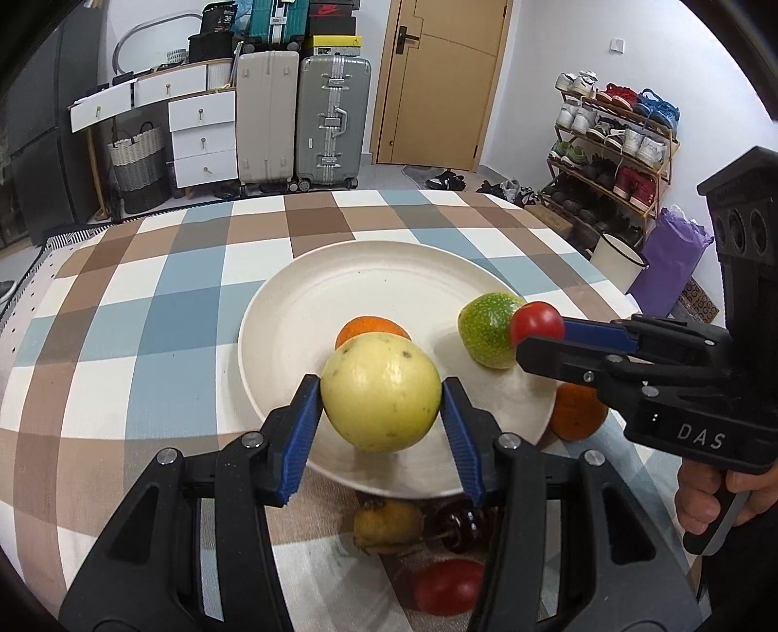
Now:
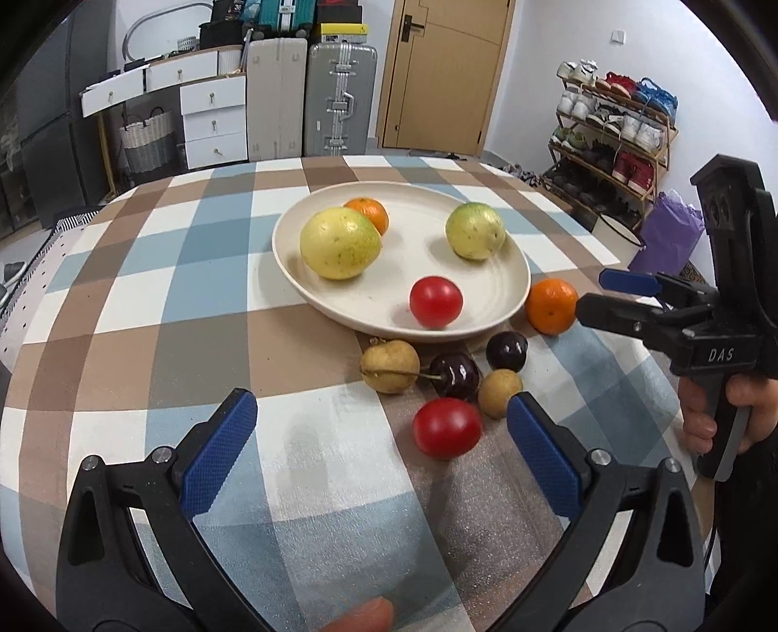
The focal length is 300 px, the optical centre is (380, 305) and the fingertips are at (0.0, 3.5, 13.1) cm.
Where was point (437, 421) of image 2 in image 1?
[442, 588]
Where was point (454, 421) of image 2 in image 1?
[462, 588]
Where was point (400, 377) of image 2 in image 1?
[401, 545]
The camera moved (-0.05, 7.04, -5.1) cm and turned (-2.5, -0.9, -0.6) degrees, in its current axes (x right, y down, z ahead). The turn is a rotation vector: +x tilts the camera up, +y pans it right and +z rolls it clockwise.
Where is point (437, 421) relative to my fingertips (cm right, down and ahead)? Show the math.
In image 1: (442, 588)
Lens distortion: too large to triangulate
Depth ≈ 14.4 cm
Right of the camera ≈ 2.9 cm
Down from the camera ≈ 5.9 cm
Offset = (right, down, depth) − fingertips = (2.9, 5.9, 14.4) − (0.0, 3.5, 13.1) = (2.9, 2.4, 1.3) cm
Between the fingers? no
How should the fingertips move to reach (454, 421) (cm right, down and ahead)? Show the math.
In image 1: (462, 588)
Lens distortion: too large to triangulate
Depth ≈ 14.3 cm
Right of the camera ≈ 3.8 cm
Down from the camera ≈ 5.9 cm
Offset = (right, down, depth) − fingertips = (3.8, 5.9, 14.3) − (0.0, 3.5, 13.1) = (3.8, 2.4, 1.2) cm
Between the fingers? no
